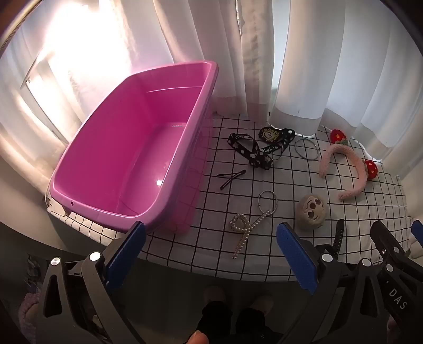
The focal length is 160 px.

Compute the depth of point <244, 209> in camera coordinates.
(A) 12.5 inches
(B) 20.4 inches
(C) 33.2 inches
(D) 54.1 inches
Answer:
(A)
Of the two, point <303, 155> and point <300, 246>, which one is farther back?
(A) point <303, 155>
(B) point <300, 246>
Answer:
(A)
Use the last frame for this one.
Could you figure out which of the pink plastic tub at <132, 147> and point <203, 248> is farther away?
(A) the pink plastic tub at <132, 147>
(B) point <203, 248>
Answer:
(A)
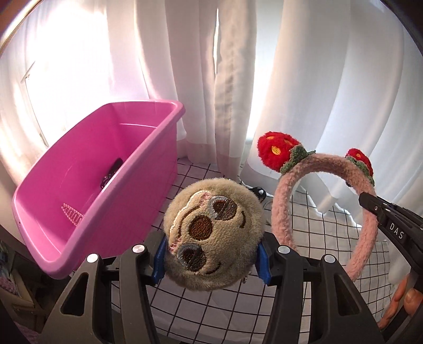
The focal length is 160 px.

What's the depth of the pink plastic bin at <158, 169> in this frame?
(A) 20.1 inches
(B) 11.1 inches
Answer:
(B)
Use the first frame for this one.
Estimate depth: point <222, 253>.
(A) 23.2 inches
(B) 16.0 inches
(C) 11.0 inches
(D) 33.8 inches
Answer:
(C)
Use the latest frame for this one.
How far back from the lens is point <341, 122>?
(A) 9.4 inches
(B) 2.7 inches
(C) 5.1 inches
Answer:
(A)
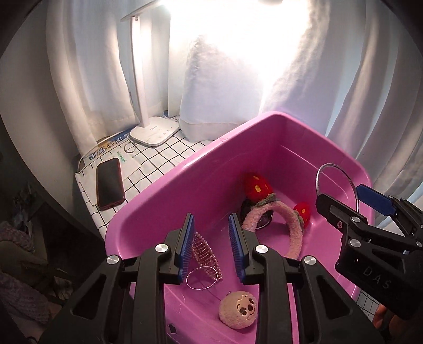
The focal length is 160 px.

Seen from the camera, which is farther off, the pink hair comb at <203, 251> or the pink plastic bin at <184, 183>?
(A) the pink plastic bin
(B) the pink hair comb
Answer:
(B)
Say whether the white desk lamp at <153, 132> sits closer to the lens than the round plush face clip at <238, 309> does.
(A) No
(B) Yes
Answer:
(A)
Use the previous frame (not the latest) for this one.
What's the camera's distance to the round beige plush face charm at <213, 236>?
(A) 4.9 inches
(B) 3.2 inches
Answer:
(B)
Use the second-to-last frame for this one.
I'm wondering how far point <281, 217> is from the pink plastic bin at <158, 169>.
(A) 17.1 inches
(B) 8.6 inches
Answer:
(B)
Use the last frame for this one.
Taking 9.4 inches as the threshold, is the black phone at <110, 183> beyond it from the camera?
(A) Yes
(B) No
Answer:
(A)
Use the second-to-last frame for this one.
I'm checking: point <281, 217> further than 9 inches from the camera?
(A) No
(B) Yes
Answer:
(A)
